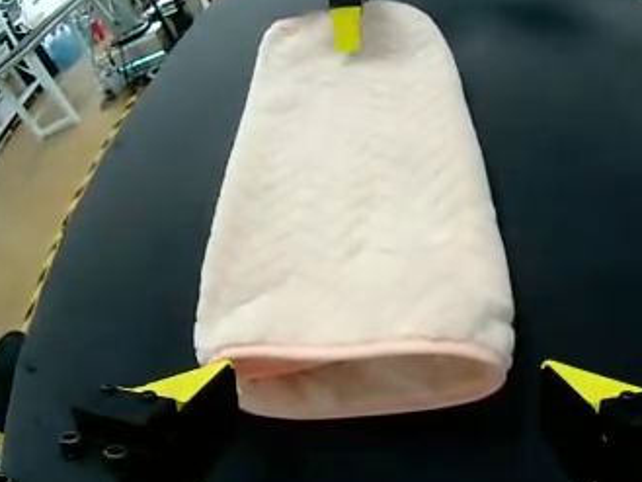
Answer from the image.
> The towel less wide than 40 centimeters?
Yes.
